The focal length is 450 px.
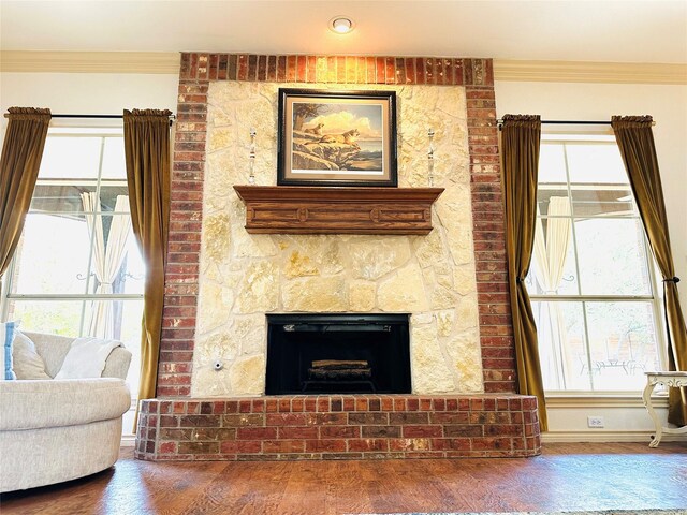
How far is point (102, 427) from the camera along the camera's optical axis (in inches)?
85.4

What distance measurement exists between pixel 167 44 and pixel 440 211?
2398mm

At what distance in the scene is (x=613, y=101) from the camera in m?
3.64

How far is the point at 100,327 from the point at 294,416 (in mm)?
1639

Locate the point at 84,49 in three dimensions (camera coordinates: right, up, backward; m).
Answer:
(-2.00, 1.60, -3.50)

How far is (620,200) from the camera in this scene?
3574 millimetres

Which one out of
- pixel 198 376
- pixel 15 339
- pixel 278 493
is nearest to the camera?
pixel 278 493

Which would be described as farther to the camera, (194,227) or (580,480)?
(194,227)

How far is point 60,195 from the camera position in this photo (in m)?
3.48

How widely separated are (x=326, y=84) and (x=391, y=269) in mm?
1512

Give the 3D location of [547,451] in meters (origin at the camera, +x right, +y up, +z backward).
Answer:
(1.27, -1.21, -2.82)

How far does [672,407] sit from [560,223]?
1474mm

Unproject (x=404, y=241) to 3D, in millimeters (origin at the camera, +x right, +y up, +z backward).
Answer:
(438, 112, -3271)

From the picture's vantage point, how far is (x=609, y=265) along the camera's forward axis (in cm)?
348

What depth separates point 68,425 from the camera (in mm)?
2012

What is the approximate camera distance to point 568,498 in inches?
71.9

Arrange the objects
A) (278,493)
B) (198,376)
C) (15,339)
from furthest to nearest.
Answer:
(198,376), (15,339), (278,493)

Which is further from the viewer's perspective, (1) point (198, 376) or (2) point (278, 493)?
(1) point (198, 376)

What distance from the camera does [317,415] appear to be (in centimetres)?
266

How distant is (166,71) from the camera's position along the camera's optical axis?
139 inches

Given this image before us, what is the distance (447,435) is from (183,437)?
153cm

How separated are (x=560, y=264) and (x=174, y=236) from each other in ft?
9.42
